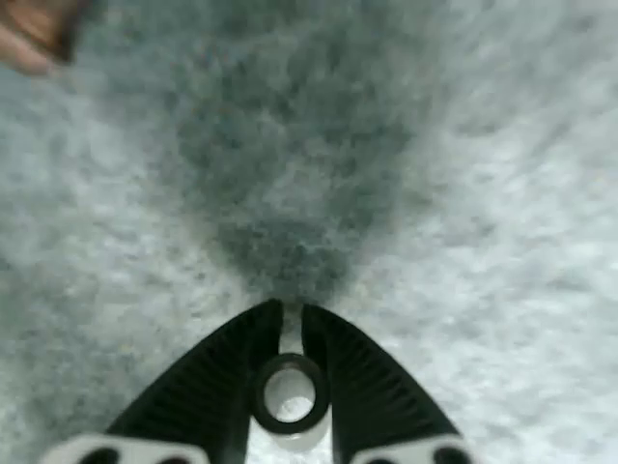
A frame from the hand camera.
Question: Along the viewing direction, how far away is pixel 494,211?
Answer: 4.6 in

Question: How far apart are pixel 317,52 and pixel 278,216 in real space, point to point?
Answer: 1.6 in

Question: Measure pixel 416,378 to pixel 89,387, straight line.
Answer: 4.0 in

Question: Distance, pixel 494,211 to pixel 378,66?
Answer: 1.9 in

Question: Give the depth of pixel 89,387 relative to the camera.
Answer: 5.3 in

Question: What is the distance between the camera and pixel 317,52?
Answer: 4.1 in

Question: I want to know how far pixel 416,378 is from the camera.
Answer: 5.4 in

